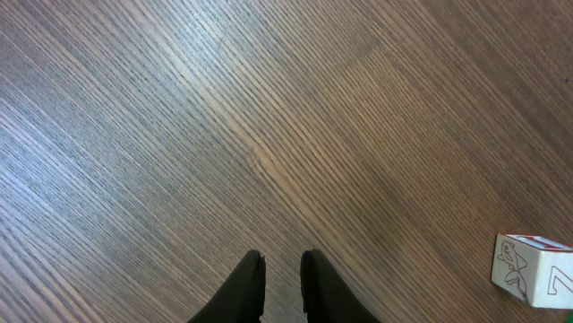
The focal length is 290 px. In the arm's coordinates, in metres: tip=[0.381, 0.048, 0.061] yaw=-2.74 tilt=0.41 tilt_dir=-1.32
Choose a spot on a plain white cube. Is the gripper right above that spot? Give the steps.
Plain white cube: pixel (532, 269)
Spot straight below the gripper: (277, 214)
Gap right in the image: about 0.134 m
Gap up in the image: about -0.023 m
Image right, in the arm's axes = (cos(yaw), sin(yaw)) = (cos(-2.74), sin(-2.74)) = (-0.920, -0.391)
Image up, in the arm's axes = (-sin(yaw), cos(yaw)) = (0.391, -0.920)
Move = gap right * image right + gap up * image up = 0.134 * (-0.920, -0.391) + (-0.023) * (0.391, -0.920) = (-0.132, -0.031) m
New position = tip + move = (0.381, 0.048) + (-0.132, -0.031) = (0.249, 0.017) m
Distance to move = sqrt((-0.132)^2 + (-0.031)^2) = 0.136 m
Lined up (within 0.02 m)? 0.136 >= 0.02, so no
